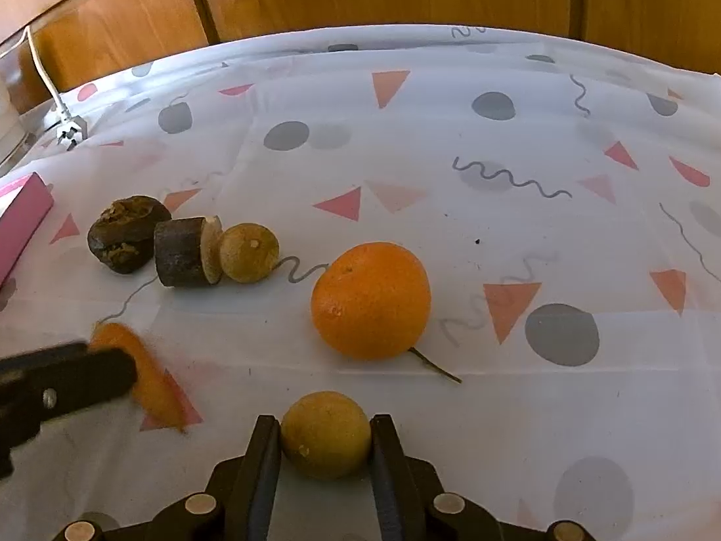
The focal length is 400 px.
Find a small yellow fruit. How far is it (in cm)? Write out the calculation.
Position in the image: (326, 432)
Opposite edges: (323, 390), (328, 480)
Span in the image = √((328 - 323)² + (480 - 390)²) = 90 px
True span ≈ 2.5 cm
Depth = focal length × true span / span in the image = 400 × 2.5 / 90 = 11.1 cm
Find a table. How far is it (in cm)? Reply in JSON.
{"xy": [595, 255], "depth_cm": 15.0}
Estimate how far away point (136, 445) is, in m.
0.132
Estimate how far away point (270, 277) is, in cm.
17.3
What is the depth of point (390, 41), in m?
0.314
